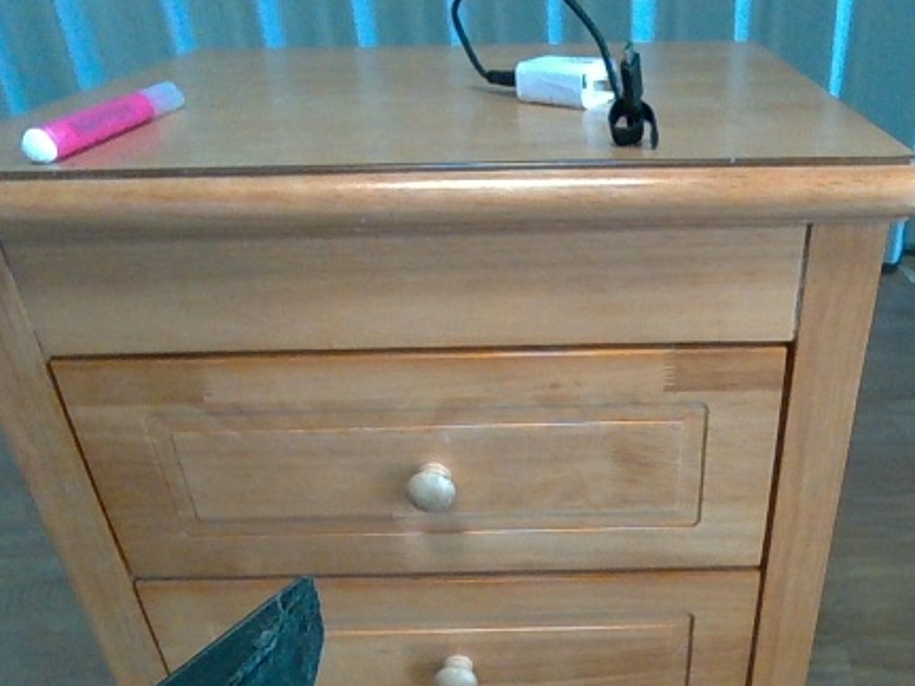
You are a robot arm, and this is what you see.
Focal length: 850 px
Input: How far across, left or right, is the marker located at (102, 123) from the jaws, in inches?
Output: 9.9 in left or so.
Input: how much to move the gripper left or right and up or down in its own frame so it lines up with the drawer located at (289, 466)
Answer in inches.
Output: It's 6.6 in left and 7.1 in down in the gripper's frame.
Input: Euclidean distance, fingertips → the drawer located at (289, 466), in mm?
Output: Looks like 387 mm.
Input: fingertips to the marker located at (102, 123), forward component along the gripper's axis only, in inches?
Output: Around 14.2 in forward.
